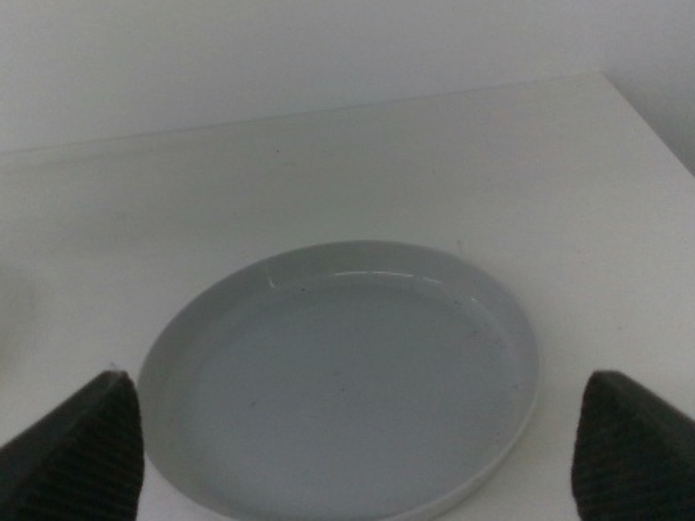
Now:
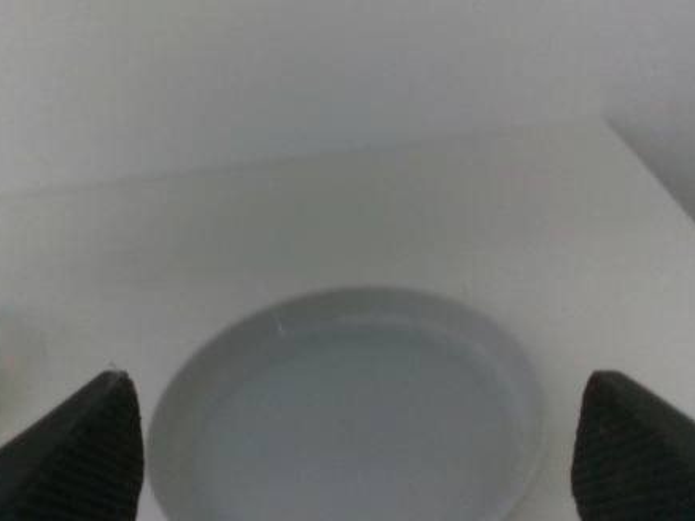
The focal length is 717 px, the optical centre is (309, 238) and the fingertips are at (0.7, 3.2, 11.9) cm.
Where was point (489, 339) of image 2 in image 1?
[484, 291]
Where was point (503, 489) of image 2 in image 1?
[496, 440]
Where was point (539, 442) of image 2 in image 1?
[533, 394]
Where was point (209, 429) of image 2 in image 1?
[199, 385]
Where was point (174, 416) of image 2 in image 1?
[163, 374]
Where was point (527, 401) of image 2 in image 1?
[522, 352]
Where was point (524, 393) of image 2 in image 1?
[519, 344]
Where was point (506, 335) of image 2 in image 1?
[502, 287]
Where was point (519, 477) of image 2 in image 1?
[512, 428]
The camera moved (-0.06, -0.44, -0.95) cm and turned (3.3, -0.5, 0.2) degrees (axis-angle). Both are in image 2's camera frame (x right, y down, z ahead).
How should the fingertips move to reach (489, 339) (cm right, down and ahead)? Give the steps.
Same point in image 1: (484, 291)
Lens distortion: small
Without the rotation = (484, 291) rotated by (-3.3, 0.5, -0.2) degrees = (492, 332)
Parallax in y = 332 − 339 = -7 px, too small to triangulate
Depth by eye ≈ 36.9 cm
Right of the camera = (x − centre x) × depth ÷ focal length = (489 − 309) × 36.9 ÷ 717 = 9.3 cm
Down from the camera = (y − centre y) × depth ÷ focal length = (339 − 238) × 36.9 ÷ 717 = 5.2 cm
From the fingertips = (right, down, depth) − fingertips = (9.3, 5.2, 36.9) − (0.7, 3.2, 11.9) = (8.6, 2.0, 25.0) cm
Would closing now pinch that exact spot? no
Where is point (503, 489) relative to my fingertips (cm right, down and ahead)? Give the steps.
Same point in image 1: (496, 440)
Lens distortion: small
Without the rotation = (496, 440) rotated by (-3.3, 0.5, -0.2) degrees = (507, 485)
Parallax in x = 507 − 503 = 4 px, too small to triangulate
Depth by eye ≈ 29.9 cm
Right of the camera = (x − centre x) × depth ÷ focal length = (503 − 309) × 29.9 ÷ 717 = 8.1 cm
Down from the camera = (y − centre y) × depth ÷ focal length = (489 − 238) × 29.9 ÷ 717 = 10.5 cm
From the fingertips = (right, down, depth) − fingertips = (8.1, 10.5, 29.9) − (0.7, 3.2, 11.9) = (7.4, 7.3, 18.0) cm
Would closing now pinch that exact spot? no
